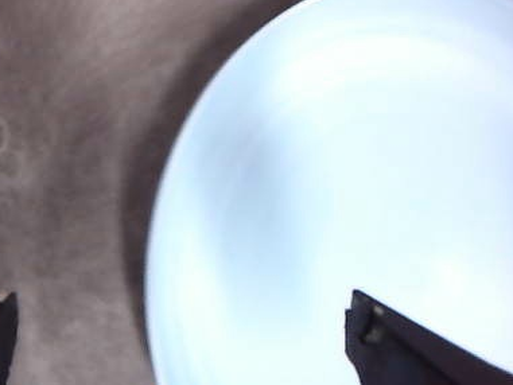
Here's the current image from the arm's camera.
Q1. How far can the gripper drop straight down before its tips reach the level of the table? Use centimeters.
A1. 6.1 cm

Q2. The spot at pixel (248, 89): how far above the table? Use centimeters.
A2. 1.7 cm

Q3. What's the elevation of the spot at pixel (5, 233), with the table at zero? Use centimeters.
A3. 0.0 cm

